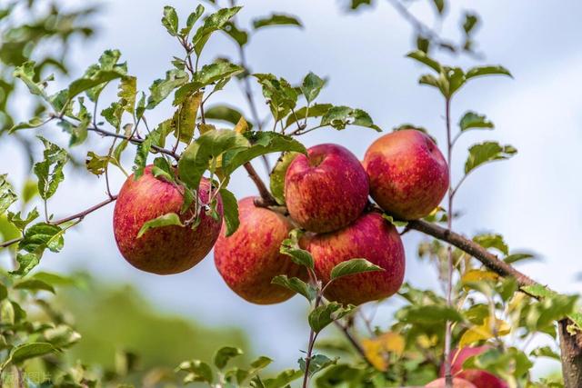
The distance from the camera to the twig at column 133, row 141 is 820 mm.
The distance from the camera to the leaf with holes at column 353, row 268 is 862 mm.
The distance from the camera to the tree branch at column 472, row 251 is 954 mm.
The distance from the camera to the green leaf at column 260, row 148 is 806 mm.
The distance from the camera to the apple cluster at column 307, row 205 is 934 mm.
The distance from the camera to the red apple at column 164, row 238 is 853 mm.
